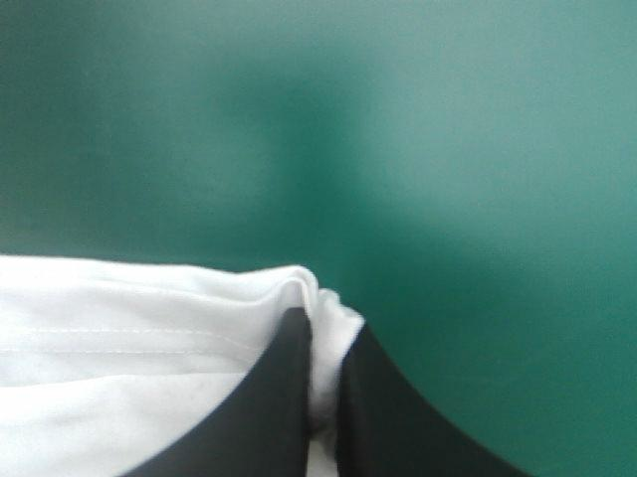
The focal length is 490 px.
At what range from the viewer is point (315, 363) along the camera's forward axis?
103 mm

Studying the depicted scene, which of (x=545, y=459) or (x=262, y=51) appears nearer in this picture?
(x=262, y=51)

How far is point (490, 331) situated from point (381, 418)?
56mm

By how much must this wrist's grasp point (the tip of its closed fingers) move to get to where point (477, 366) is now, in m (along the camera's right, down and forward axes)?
(0.038, 0.005, 0.000)

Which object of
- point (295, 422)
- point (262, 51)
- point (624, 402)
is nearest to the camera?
point (295, 422)

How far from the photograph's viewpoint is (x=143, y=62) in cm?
10.0

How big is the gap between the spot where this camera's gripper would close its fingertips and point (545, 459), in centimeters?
6.8

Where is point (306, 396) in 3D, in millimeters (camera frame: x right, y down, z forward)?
(-2, 33, 90)

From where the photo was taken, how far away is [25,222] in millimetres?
109

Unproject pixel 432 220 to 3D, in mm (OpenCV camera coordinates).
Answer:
(26, 1, 111)

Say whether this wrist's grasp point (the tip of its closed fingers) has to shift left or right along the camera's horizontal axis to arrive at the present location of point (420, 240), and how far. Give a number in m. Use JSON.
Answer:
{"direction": "right", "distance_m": 0.022}

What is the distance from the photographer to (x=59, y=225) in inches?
4.33

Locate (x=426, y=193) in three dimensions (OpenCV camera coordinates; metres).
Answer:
(0.024, -0.005, 0.110)

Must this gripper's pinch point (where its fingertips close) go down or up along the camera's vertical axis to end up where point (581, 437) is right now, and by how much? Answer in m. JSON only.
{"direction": "down", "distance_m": 0.026}

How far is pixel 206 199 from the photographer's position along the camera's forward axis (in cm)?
10.9

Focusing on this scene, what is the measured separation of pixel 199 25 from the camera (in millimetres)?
99

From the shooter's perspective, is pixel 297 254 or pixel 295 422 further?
pixel 297 254

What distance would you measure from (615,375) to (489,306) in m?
0.039

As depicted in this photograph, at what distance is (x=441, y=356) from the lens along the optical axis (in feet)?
0.399

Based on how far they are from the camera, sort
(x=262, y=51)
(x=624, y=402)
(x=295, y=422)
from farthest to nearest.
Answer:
(x=624, y=402) → (x=262, y=51) → (x=295, y=422)

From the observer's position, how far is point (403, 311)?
11.8 cm

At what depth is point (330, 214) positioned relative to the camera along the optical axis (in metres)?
0.111

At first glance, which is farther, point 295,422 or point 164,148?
point 164,148

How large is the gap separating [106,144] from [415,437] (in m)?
0.083

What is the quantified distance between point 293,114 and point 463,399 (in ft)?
0.272
